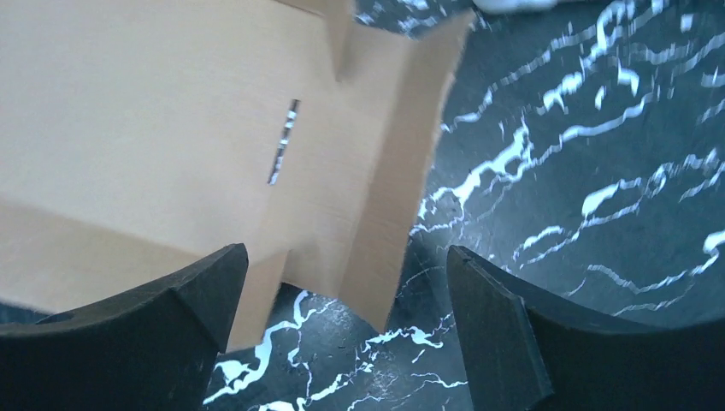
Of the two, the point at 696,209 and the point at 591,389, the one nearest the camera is the point at 591,389.
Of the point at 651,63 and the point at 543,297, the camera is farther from the point at 651,63.
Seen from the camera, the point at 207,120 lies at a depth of 25.7 cm.
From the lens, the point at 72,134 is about 25.4 cm away.
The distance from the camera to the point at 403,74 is 24.3 cm.
